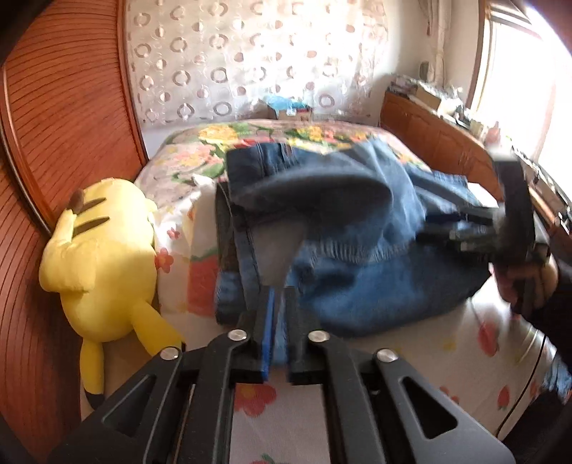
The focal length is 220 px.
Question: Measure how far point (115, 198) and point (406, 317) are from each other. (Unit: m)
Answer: ~0.524 m

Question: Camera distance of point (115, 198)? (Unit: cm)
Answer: Looks like 36.8 cm.

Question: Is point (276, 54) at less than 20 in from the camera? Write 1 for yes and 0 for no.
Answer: 0

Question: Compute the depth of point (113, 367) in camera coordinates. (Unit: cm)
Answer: Depth: 27.1 cm.

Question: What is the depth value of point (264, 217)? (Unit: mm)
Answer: About 189 mm.

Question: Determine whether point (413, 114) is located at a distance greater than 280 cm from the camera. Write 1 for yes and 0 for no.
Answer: 0

